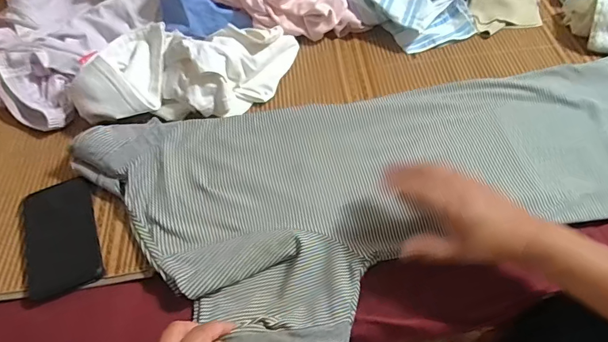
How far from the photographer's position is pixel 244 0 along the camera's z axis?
712 mm

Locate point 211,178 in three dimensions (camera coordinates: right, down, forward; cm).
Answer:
(-11.8, 1.1, 57.6)

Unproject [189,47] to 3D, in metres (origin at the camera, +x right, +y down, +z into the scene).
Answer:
(-0.156, -0.171, 0.624)

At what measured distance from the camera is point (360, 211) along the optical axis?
0.496m

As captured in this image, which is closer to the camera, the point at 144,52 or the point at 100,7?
the point at 144,52

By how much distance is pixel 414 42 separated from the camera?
70.1 centimetres

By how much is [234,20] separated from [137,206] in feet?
1.159

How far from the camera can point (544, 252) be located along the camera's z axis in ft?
1.223

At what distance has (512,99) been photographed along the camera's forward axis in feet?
1.978

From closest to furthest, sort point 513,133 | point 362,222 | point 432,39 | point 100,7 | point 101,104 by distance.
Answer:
1. point 362,222
2. point 513,133
3. point 101,104
4. point 432,39
5. point 100,7

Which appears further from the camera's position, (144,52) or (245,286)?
(144,52)

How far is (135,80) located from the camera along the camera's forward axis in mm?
662

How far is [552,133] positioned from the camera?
1.841 ft

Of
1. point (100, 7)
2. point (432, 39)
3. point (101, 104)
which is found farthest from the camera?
point (100, 7)

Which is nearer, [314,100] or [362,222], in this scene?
[362,222]

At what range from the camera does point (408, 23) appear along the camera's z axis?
67.5cm

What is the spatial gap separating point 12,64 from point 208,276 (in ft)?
1.574

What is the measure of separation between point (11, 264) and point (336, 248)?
38.2cm

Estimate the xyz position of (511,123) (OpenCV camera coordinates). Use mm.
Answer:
(293, -67, 575)

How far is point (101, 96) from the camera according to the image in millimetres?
630

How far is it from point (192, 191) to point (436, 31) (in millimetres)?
472

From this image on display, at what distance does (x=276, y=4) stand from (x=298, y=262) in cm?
43.5

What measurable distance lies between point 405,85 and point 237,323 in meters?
0.428
